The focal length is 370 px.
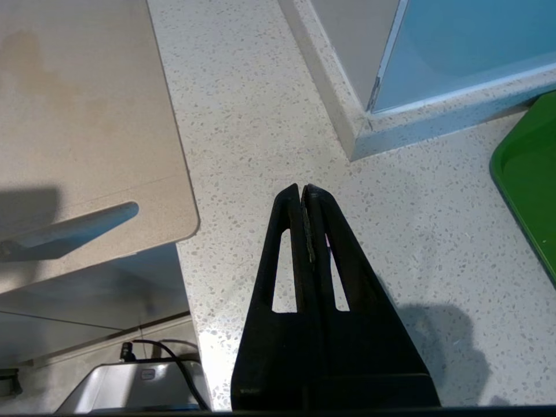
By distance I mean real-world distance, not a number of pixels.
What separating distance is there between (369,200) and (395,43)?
0.423 ft

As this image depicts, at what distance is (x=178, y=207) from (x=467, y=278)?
0.24m

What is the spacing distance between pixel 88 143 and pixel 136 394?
81.7cm

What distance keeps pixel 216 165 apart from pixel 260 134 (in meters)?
0.05

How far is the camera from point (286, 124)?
34.9cm

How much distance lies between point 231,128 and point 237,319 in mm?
173

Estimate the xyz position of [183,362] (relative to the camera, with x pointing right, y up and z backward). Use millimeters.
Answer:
(-258, -416, -995)

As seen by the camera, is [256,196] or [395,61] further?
[256,196]

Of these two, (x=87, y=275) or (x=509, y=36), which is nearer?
(x=509, y=36)

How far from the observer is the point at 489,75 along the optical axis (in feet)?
0.98

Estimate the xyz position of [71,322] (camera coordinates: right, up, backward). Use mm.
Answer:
(-409, -225, -718)

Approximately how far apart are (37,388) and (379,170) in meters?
1.20

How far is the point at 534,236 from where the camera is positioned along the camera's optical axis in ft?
0.94

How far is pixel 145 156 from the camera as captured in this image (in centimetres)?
34.2

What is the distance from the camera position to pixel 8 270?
315mm

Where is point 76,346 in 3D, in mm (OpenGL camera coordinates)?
(-575, -394, -1036)

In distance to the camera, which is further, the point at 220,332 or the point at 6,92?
the point at 6,92

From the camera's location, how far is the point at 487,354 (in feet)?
0.90

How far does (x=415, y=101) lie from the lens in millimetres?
303

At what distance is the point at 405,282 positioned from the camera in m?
0.29

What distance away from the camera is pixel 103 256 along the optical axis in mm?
313
